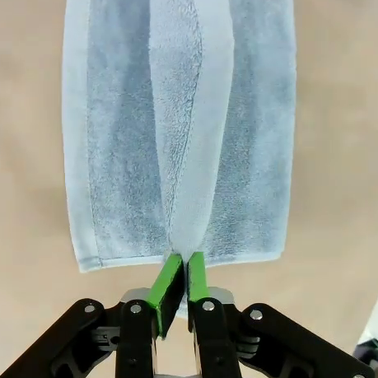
Seen from the camera, of the towel located at (175,112) and the spot at (333,214) the further one is the spot at (333,214).
Along the camera's viewing axis, the spot at (48,201) is 20.7 centimetres out.
Of the two, the spot at (96,104) and the spot at (275,232), the one nearest the camera is the spot at (96,104).
